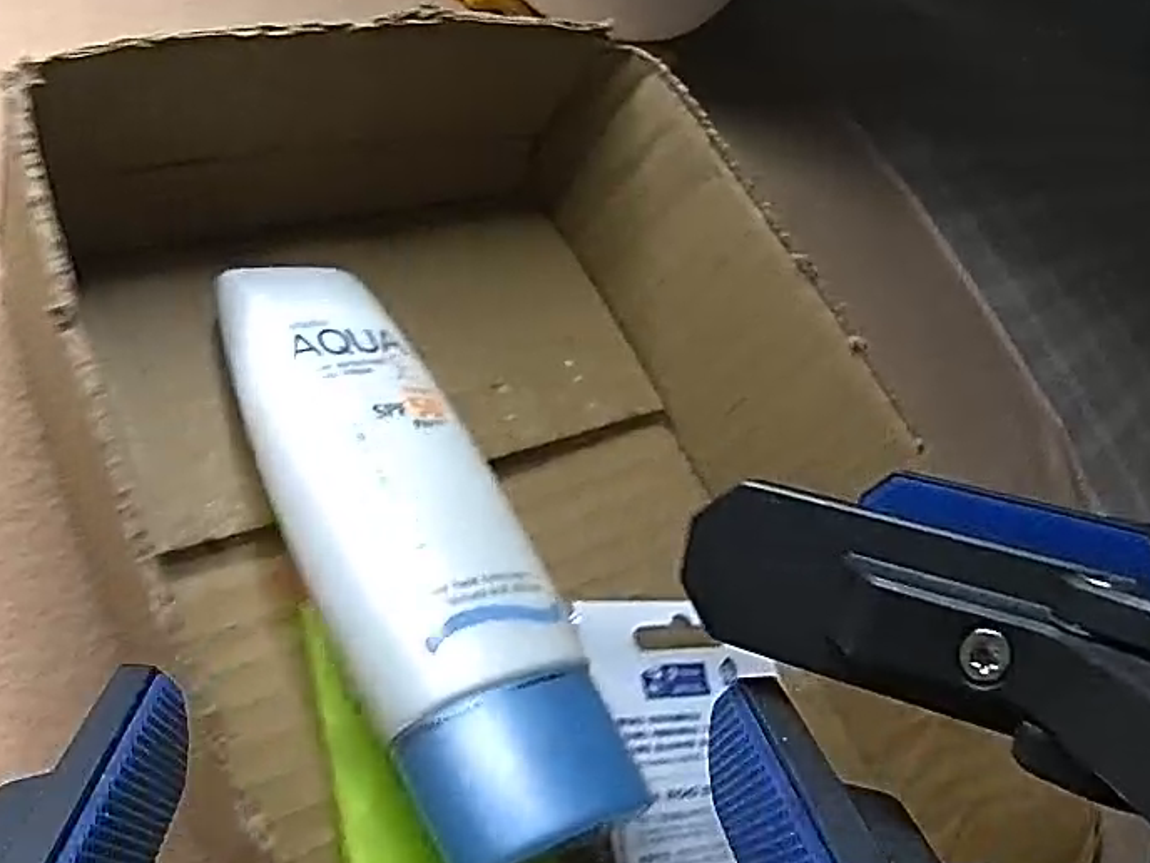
Query: Say the depth of the cardboard box.
Result: 302 mm.
Query: What's the actual width across the sunscreen tube at (447, 619)?
Result: 42 mm.
